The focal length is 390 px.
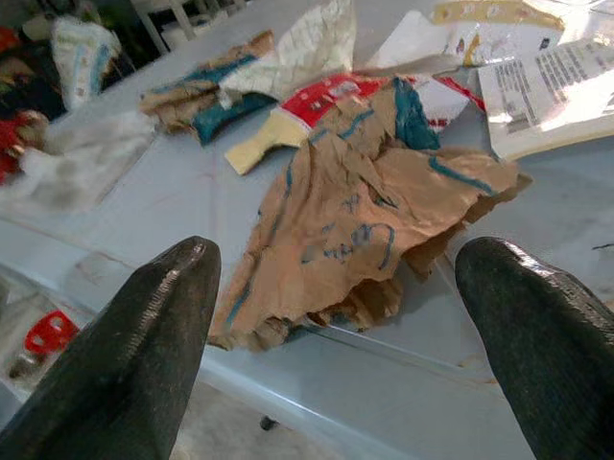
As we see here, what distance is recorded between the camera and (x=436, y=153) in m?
0.15

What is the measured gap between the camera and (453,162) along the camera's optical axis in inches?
5.64

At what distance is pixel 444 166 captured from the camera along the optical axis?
0.14m

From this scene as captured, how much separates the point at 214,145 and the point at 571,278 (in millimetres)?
289

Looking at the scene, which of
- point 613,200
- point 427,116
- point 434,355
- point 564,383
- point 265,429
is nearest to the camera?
point 564,383

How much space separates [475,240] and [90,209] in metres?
0.30

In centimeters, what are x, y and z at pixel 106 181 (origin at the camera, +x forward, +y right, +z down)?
(33.6, -17.3, -3.7)

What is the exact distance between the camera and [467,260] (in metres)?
0.10

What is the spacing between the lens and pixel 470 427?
11.4cm

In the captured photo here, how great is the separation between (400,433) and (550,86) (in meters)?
0.19

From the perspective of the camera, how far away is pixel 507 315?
0.08 m

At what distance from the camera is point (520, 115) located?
0.20 metres

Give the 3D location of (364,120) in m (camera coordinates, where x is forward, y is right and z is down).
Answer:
(0.176, 0.026, -0.047)

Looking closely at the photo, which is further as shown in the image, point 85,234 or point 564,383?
point 85,234

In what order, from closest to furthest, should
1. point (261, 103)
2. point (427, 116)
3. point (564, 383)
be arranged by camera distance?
point (564, 383)
point (427, 116)
point (261, 103)

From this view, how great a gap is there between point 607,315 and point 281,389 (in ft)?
0.35

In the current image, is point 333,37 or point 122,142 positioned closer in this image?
point 333,37

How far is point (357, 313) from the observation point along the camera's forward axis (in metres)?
0.14

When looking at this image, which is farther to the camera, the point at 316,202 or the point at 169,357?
the point at 316,202

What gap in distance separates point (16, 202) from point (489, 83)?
0.40 meters

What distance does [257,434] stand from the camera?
88.4 cm

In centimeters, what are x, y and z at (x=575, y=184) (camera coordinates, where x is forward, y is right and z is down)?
(17.0, 11.8, -1.8)
